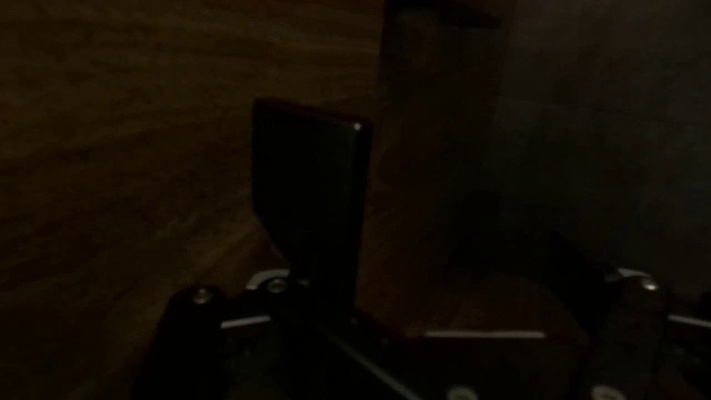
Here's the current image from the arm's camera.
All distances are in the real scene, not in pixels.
| distance the spot at pixel (149, 253) to the spot at pixel (54, 78) | 6 centimetres |
| the spot at pixel (149, 253) observed depth | 14 centimetres |
| distance camera to the brown wood panel at pixel (128, 138) | 12 centimetres |
| depth of the spot at pixel (18, 350) | 11 centimetres |
| the spot at pixel (489, 289)-the spot at pixel (249, 84) closer to camera | the spot at pixel (249, 84) |
| the spot at pixel (448, 314) depth value | 64 centimetres |
| the spot at pixel (661, 194) vs the spot at pixel (54, 78) nearer camera | the spot at pixel (54, 78) |
